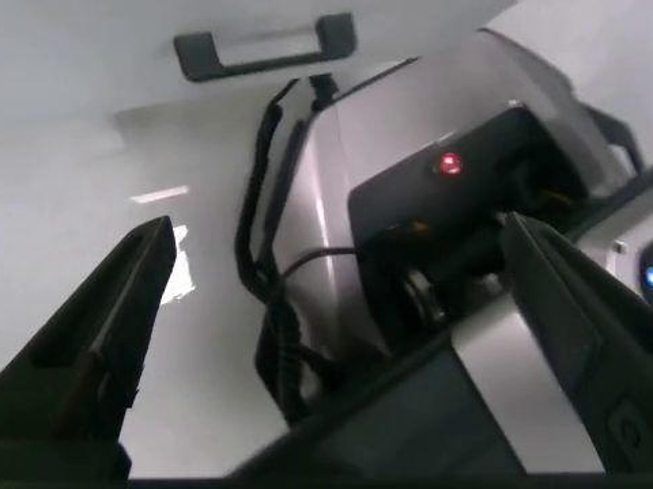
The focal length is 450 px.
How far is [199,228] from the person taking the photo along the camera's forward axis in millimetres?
640

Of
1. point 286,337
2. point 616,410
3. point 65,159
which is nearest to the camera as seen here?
point 616,410

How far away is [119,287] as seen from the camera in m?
0.097

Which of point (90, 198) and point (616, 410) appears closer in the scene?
point (616, 410)

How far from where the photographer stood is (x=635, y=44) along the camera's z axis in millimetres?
832

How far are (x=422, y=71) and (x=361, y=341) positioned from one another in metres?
0.305

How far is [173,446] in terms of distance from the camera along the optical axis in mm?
646

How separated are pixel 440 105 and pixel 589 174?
0.214 m

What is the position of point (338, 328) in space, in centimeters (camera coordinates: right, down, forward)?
(1.2, 8.9, 47.3)

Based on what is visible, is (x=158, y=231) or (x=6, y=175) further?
(x=6, y=175)

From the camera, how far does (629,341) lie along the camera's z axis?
82mm

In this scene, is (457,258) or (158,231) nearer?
(158,231)

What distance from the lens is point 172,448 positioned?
2.121 feet

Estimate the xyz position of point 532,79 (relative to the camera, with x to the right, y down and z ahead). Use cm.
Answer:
(24.4, -19.6, 53.6)

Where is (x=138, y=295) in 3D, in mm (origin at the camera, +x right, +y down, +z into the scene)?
(-43, 12, 100)

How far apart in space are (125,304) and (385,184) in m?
0.419

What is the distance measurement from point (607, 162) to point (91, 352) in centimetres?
63.4

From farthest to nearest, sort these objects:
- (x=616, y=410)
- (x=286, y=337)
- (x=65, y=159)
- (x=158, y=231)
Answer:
(x=65, y=159)
(x=286, y=337)
(x=158, y=231)
(x=616, y=410)

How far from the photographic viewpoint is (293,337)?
1.478 ft

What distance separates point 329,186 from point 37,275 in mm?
419

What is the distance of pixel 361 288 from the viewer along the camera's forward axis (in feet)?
1.587

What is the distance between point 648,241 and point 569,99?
275 mm

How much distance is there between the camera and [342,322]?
0.474m
